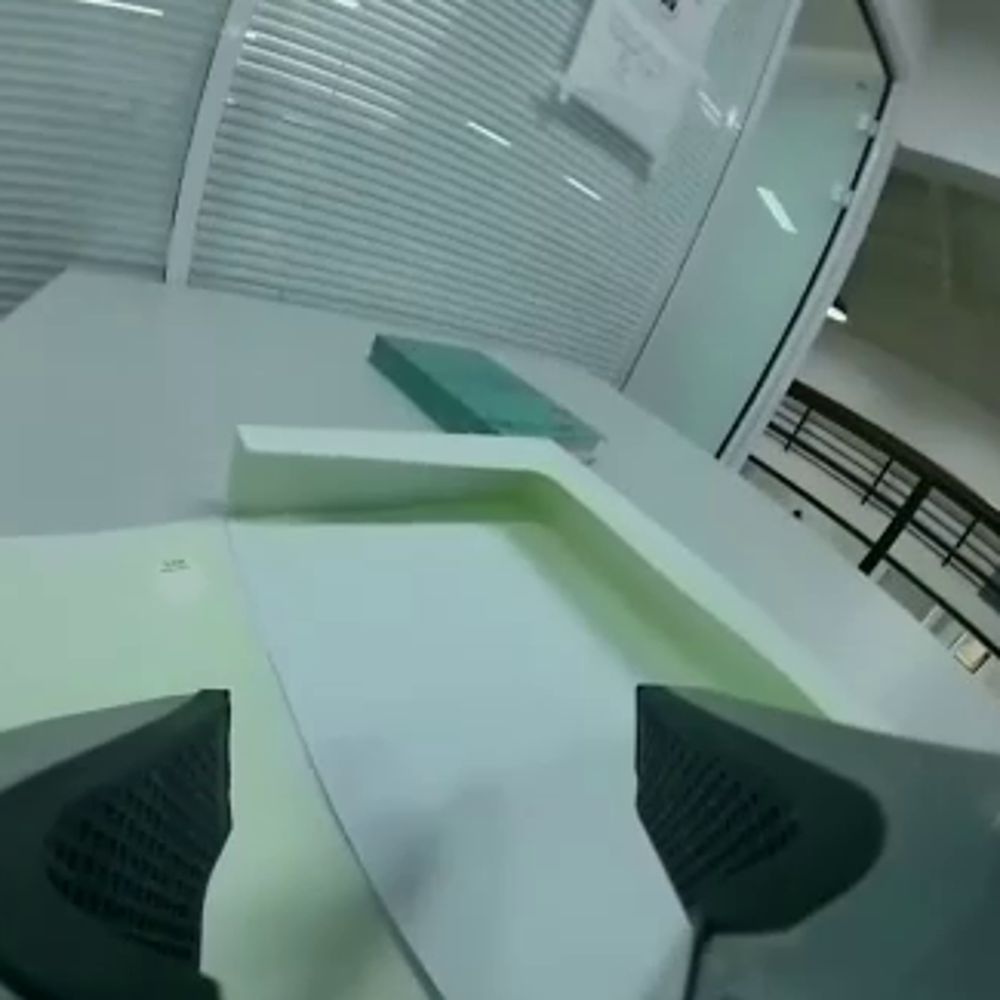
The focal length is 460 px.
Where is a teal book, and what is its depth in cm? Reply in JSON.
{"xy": [478, 392], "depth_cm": 46.4}
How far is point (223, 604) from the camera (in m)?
0.18
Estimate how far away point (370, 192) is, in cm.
65.5
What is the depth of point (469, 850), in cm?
13.1
